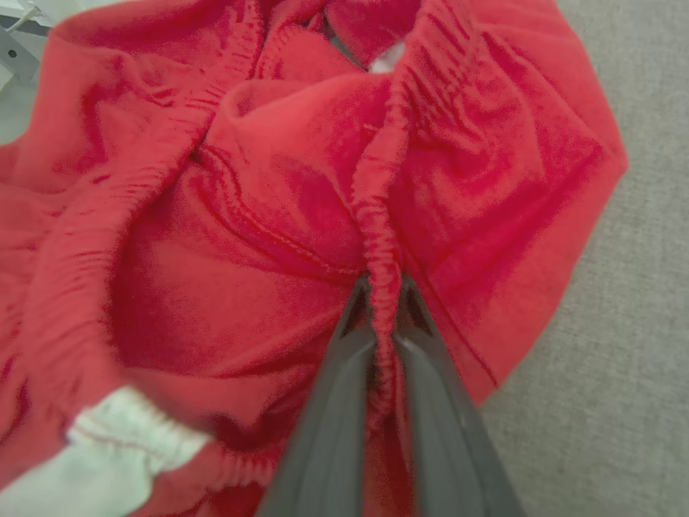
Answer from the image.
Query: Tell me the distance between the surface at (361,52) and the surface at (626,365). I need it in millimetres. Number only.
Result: 132
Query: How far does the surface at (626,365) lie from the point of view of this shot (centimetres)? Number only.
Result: 7.6
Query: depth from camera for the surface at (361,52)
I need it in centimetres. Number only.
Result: 13.1
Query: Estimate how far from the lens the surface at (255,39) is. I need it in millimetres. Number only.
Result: 140
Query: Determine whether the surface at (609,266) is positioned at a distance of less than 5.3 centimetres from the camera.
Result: No.
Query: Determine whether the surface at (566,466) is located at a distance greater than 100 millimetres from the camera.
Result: No.
